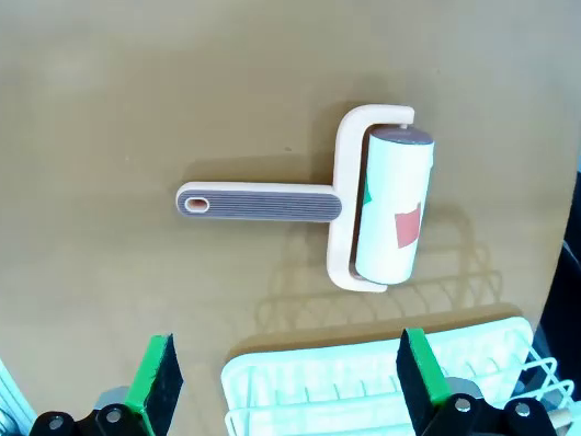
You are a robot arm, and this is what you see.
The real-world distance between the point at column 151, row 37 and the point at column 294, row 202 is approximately 14.8 centimetres.
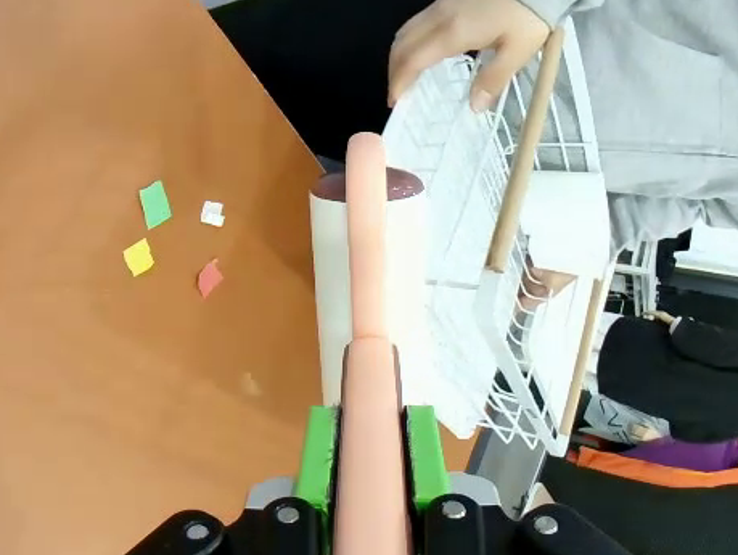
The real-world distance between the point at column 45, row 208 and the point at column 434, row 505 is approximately 34.4 centimetres.
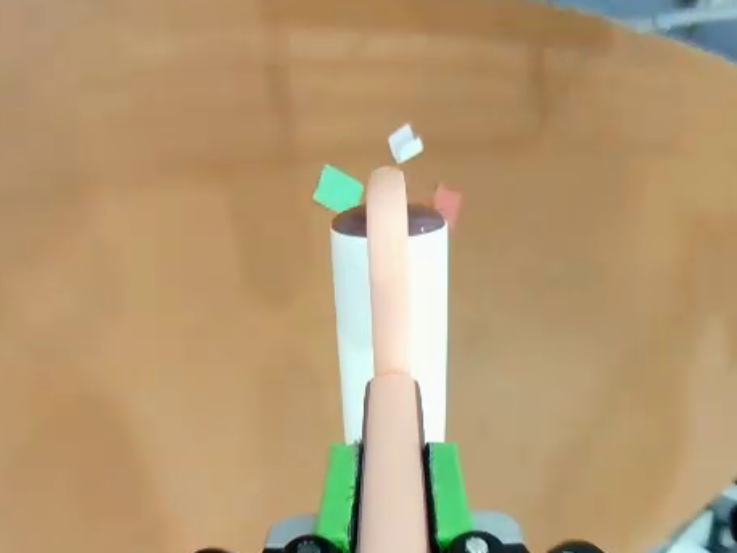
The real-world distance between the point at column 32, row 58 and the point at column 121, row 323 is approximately 15.4 centimetres.
